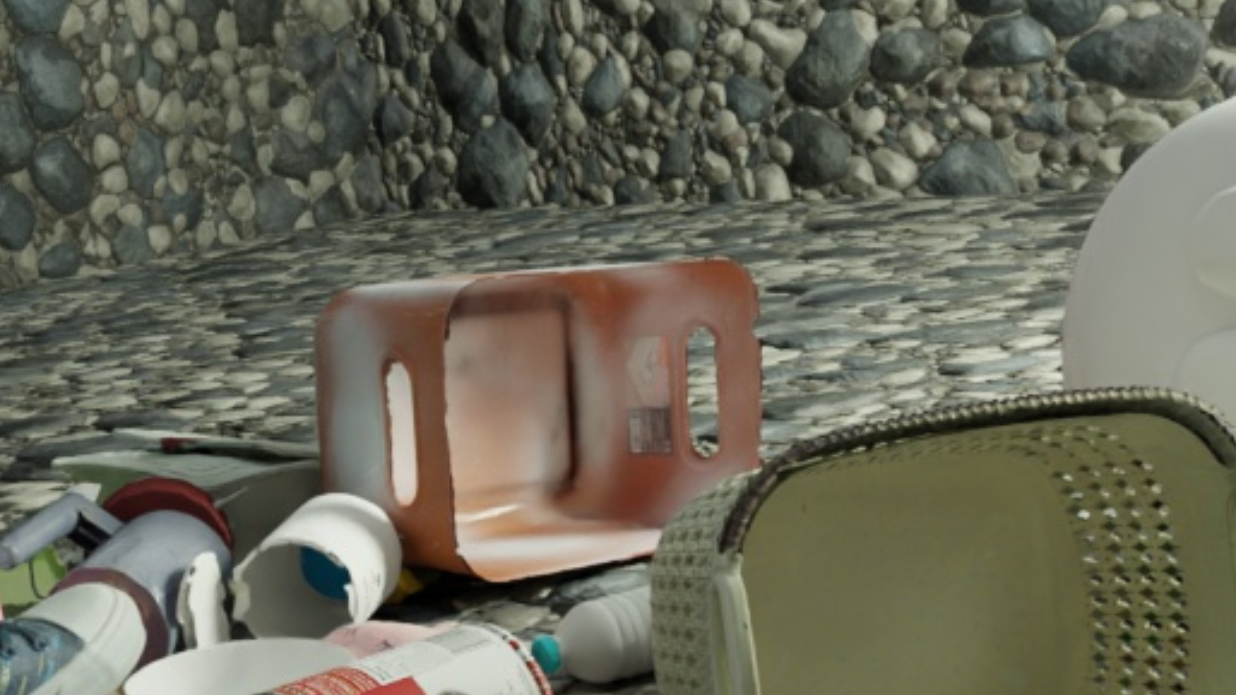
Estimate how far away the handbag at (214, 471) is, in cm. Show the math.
Opposite edges: (51, 465), (318, 489)
Physical size ≈ 18.0 cm
Size in the image = √((318 − 51)² + (489 − 465)²) = 268 px
Focal length ≈ 2210 px
Depth = focal length × physical size ÷ size in the image = 2210 × 18.0 ÷ 268 = 148.4 cm
